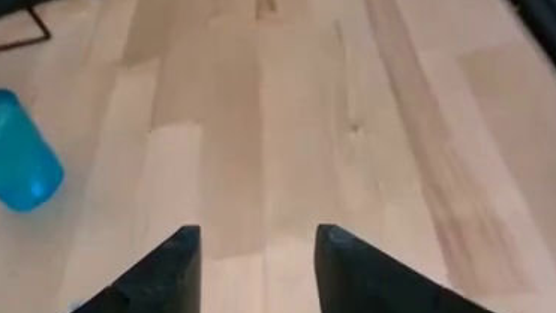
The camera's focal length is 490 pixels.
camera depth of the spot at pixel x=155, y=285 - 7cm.
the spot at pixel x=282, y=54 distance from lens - 42cm.
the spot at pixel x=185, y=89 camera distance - 42cm.
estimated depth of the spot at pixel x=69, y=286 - 31cm.
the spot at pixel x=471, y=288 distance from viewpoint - 26cm.
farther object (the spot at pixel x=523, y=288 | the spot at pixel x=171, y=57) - The spot at pixel x=171, y=57.
